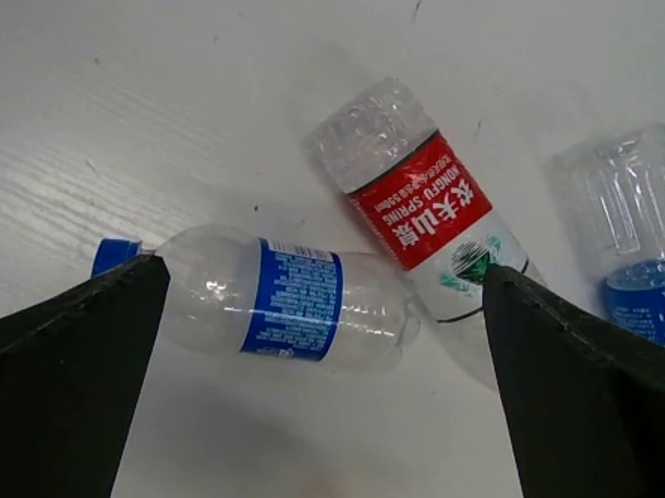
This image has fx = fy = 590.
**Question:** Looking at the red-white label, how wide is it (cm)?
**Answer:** 5.9

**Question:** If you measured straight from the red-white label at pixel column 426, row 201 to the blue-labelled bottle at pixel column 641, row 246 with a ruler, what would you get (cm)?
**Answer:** 17.5

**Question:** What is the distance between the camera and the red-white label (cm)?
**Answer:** 29.5

